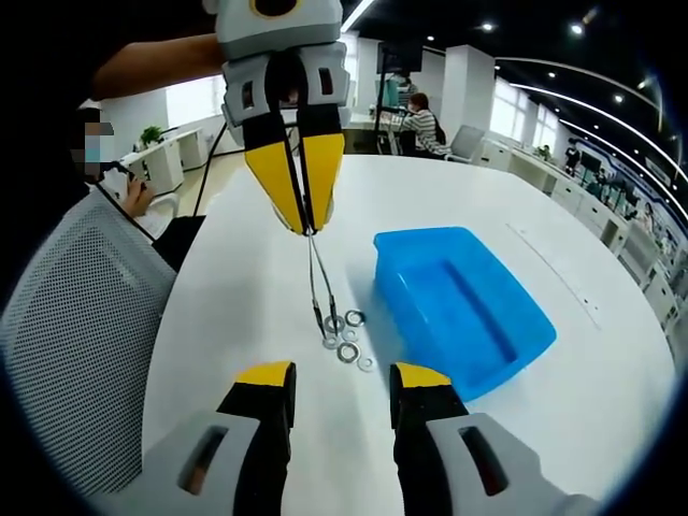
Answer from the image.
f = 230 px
**does the camera sit more than 40 cm from the container located at column 462, row 301**
no

**Can you tell me whether the surface at column 206, row 135 or the washers located at column 350, row 335 is closer to the camera? Reply in plain English.**
The nearer one is the washers located at column 350, row 335.

**Find the depth of the surface at column 362, row 439. (in centimetres) Reply in plain English.**
12.2 cm.

**Could you check which is nearer to the camera, the surface at column 398, row 360 or the surface at column 384, row 299? Reply in plain English.**
Closer: the surface at column 398, row 360

**What's the length of the vector from the container located at column 462, row 301 to the washers located at column 350, row 335? (in centimetres) Reply in plain English.**
I'd say 12.9 cm.

**distance camera the surface at column 159, row 260
(in centimetres) Reply in plain English.**
Somewhere near 21.5 cm.

